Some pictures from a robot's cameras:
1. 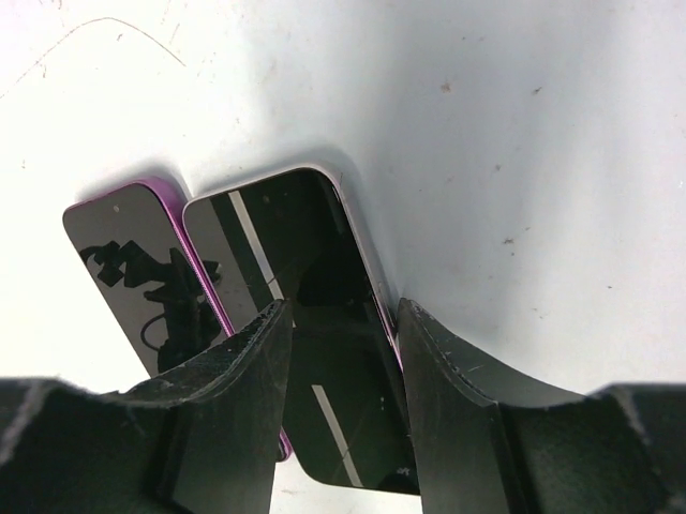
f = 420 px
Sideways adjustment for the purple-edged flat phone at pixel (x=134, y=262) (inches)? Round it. 4 inches to the left
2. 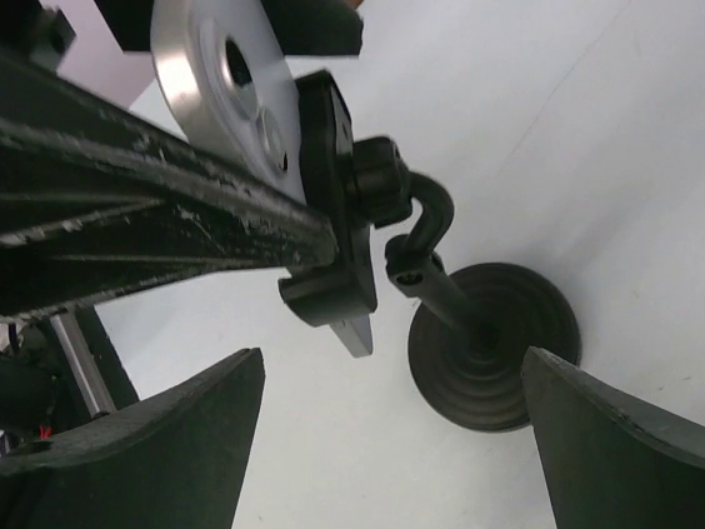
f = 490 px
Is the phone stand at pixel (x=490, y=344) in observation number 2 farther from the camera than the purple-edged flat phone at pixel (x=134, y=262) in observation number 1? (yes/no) yes
